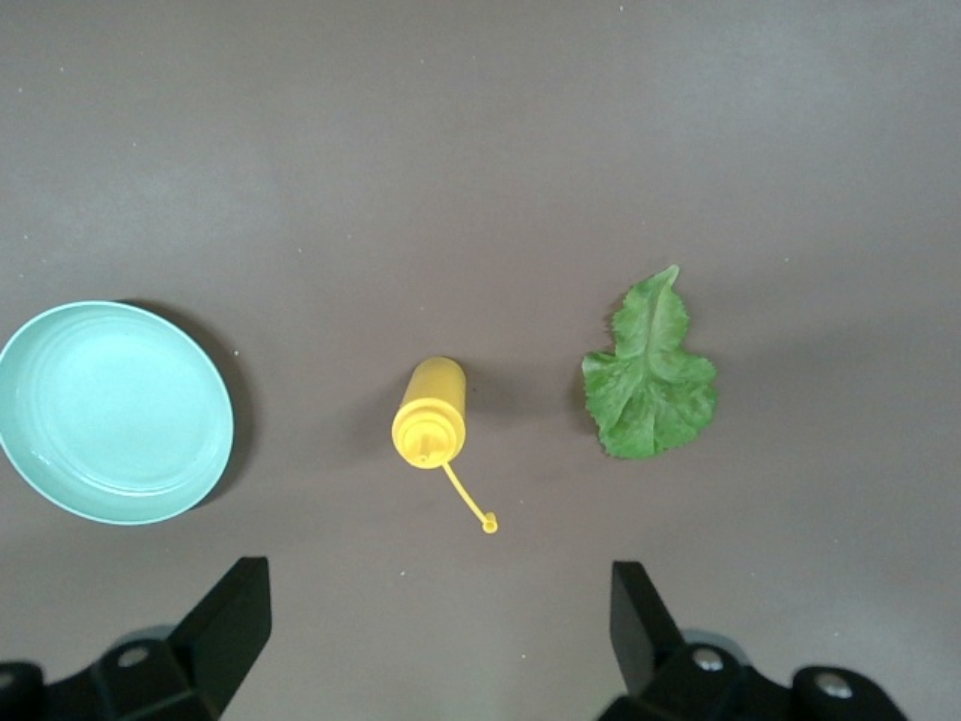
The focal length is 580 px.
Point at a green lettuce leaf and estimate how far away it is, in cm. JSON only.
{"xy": [650, 376], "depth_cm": 50.4}
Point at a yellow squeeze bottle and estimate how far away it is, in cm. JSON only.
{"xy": [430, 413], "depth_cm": 36.4}
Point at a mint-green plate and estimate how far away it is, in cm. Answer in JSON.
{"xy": [113, 410], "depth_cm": 50.3}
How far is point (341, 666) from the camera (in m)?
0.578
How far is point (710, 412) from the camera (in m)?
0.514
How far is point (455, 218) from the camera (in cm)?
47.7
